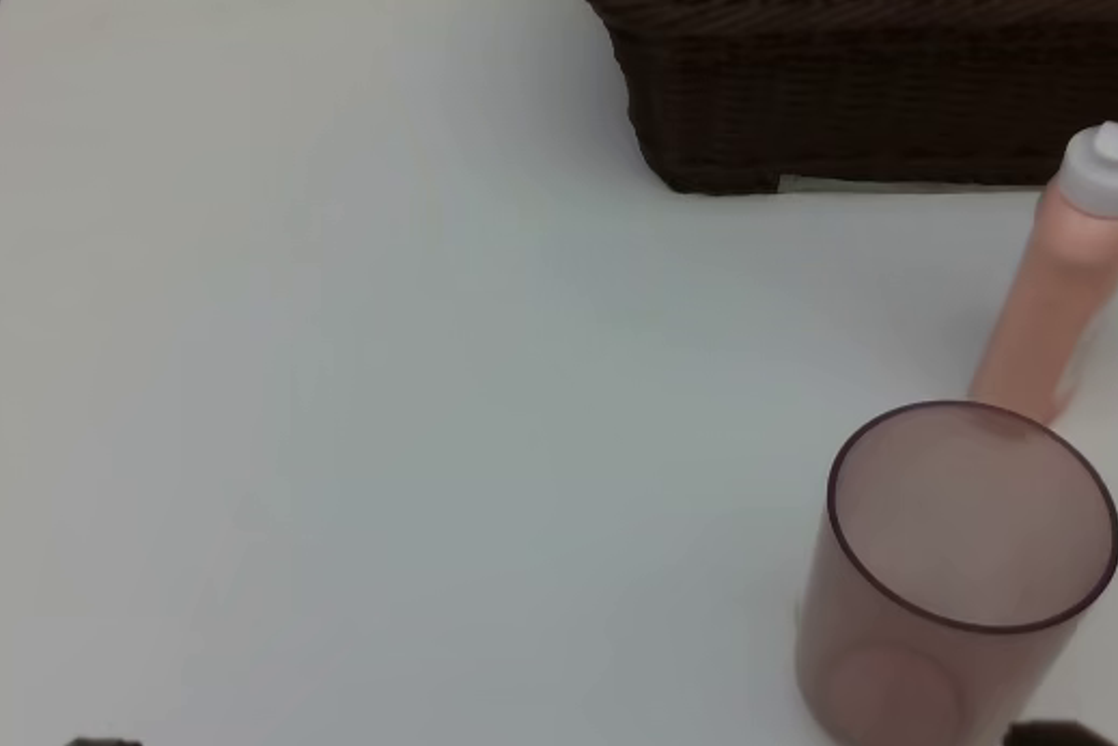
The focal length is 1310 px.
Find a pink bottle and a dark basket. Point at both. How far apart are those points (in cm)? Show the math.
Pink bottle: at (1069, 283), depth ≈ 40.8 cm
Dark basket: at (914, 78), depth ≈ 49.1 cm
Offset across the image ≈ 8.9 cm
Depth offset = 49.1 − 40.8 = 8.3 cm
Total distance = √(offset across the image² + depth offset²) = √(8.9² + 8.3²) = 12.2 cm
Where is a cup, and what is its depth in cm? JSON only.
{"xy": [961, 585], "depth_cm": 38.8}
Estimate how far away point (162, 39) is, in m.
0.638
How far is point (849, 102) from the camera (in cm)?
50.3
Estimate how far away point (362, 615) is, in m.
0.423
